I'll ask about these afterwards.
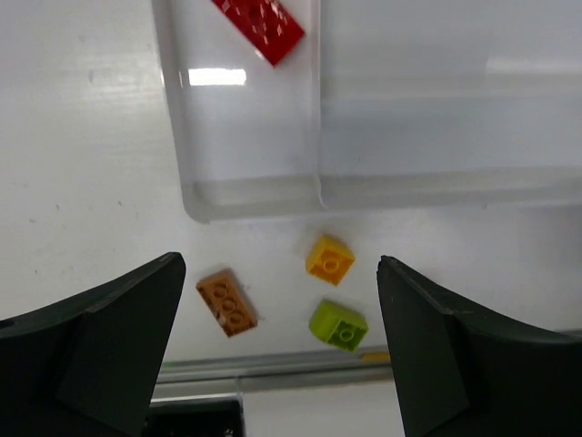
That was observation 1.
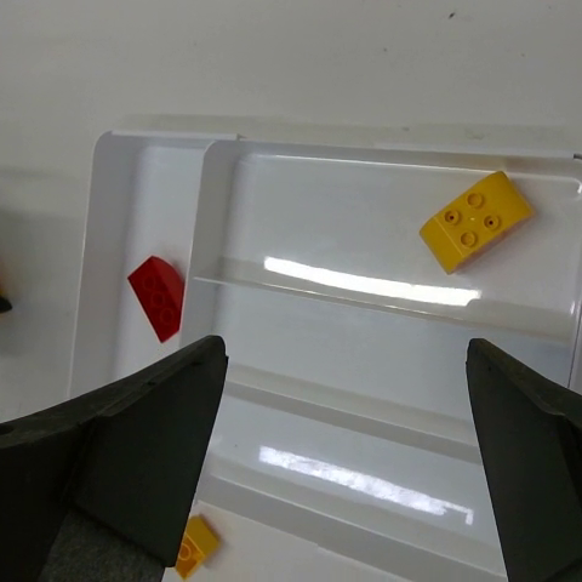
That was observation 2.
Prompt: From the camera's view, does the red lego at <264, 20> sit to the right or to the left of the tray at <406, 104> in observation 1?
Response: left

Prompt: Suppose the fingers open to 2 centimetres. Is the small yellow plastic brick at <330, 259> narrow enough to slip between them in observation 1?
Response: no

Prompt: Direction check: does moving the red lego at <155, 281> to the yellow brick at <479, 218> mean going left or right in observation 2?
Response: right

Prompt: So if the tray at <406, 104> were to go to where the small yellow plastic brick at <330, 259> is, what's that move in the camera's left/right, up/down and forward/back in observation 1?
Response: left: 5.7 centimetres / down: 12.6 centimetres / forward: 2.9 centimetres

